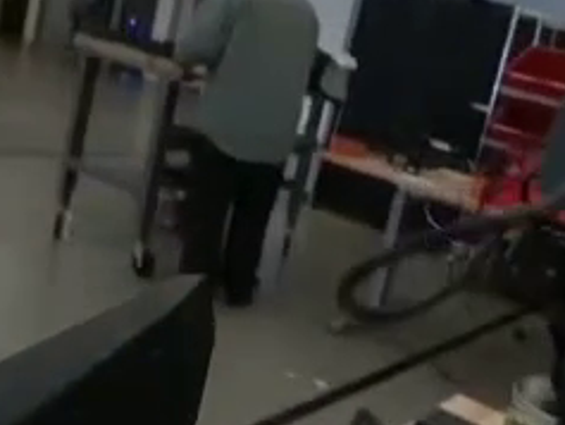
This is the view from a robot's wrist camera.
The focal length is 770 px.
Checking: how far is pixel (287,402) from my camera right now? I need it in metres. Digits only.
2.93
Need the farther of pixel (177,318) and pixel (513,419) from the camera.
pixel (513,419)
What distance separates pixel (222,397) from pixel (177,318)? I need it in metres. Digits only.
2.88
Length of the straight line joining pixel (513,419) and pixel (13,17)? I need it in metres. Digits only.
5.67
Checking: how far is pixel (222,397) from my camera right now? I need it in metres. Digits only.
2.90
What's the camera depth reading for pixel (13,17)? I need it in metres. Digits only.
5.57
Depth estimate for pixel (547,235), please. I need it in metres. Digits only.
0.38
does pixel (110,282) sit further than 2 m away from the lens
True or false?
True.
